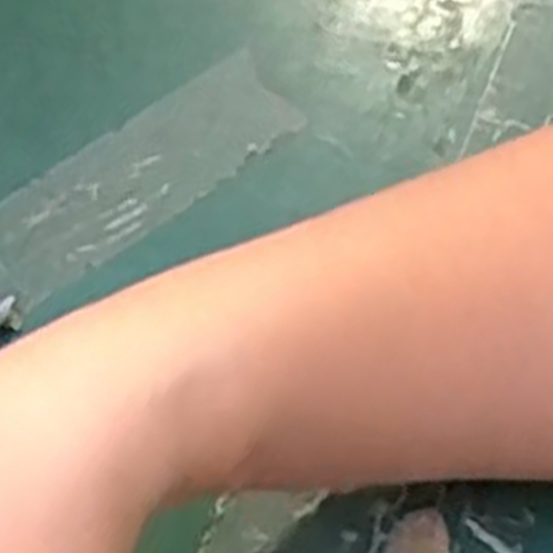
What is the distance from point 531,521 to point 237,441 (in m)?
0.099

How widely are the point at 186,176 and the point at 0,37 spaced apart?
0.098 m

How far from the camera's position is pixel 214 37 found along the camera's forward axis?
42.7 centimetres

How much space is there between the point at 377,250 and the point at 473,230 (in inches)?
0.92

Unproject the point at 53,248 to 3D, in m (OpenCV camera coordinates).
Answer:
(-0.067, -0.008, 0.371)

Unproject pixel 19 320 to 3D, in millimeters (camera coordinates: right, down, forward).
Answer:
(-73, 12, 354)

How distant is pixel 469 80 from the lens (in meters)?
0.402

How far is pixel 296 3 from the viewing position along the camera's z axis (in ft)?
1.422

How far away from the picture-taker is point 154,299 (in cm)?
25.4

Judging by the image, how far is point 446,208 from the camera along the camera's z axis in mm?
280

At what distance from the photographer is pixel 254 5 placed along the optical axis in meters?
0.435

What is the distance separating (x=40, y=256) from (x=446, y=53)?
0.150m

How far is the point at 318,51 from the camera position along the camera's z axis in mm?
420

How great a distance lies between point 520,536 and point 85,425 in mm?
125

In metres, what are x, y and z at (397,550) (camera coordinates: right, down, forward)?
(0.029, 0.065, 0.305)

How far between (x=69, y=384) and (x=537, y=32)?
24.6 cm

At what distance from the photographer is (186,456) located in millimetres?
240

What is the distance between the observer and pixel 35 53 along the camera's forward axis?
0.426 meters

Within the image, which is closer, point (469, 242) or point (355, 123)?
point (469, 242)
